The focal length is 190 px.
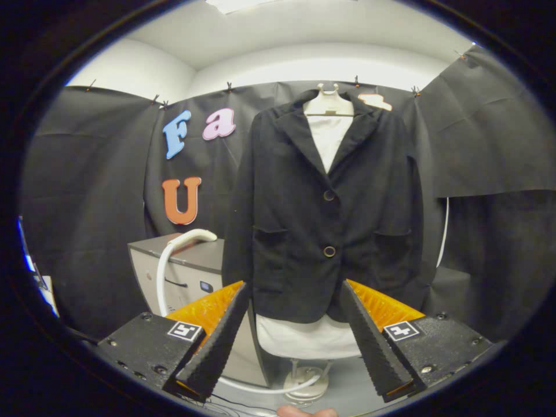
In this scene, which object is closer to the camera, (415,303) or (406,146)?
(406,146)

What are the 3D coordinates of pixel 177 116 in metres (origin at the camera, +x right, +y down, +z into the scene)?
(-0.706, -0.709, 0.978)

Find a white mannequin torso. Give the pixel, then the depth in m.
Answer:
(329, 134), 0.388 m

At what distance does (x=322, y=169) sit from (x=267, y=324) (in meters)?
0.410

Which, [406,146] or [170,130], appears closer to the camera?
[406,146]

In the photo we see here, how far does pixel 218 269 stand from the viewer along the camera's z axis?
0.418 m

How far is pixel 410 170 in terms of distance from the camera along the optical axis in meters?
0.343

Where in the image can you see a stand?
(304, 386)

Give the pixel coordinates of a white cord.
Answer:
[445,231]

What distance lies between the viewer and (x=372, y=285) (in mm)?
325

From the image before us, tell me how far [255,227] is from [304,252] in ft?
0.382

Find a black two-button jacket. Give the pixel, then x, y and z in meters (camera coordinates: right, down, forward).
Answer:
[326, 214], at (0.097, 0.014, 0.362)

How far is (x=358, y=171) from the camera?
14.06 inches

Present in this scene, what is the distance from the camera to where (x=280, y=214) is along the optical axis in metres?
0.374

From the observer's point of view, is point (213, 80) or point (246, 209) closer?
point (246, 209)

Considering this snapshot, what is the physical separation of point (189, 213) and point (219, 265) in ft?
2.107

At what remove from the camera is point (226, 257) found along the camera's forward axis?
1.259 feet

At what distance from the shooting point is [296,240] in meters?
0.365

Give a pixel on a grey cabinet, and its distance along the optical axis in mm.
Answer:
(194,269), 439 mm

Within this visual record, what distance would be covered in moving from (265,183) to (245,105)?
0.804m

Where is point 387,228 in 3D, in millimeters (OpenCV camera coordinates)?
(223, 47, 333)

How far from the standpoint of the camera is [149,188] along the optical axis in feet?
3.189
